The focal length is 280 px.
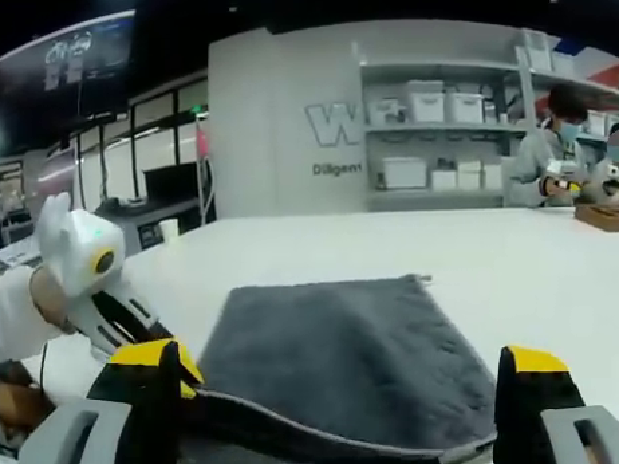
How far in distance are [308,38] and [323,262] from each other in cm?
285.9

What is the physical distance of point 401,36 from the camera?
2355 millimetres

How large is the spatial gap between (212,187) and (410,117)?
2097mm

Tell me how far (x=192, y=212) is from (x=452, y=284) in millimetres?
2909

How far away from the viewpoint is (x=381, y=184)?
8.562 ft

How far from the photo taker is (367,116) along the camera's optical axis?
2.275 m

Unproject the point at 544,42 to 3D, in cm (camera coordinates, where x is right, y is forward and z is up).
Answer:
(217.3, 148.8, 177.6)

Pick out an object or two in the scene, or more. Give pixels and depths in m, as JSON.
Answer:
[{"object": "towel", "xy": [349, 353], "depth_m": 0.310}]

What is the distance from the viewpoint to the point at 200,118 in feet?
10.649

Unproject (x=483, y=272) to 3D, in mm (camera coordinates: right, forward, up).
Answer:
(351, 496, -88)

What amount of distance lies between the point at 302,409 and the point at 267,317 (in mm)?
199

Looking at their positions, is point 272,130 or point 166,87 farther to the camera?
point 166,87

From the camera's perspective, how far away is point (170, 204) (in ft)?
8.524

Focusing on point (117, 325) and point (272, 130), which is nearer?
point (117, 325)

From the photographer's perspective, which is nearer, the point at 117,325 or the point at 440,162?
the point at 117,325

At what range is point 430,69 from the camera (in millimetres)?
1997

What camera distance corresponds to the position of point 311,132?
2810 millimetres

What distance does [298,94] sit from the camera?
273.0 centimetres
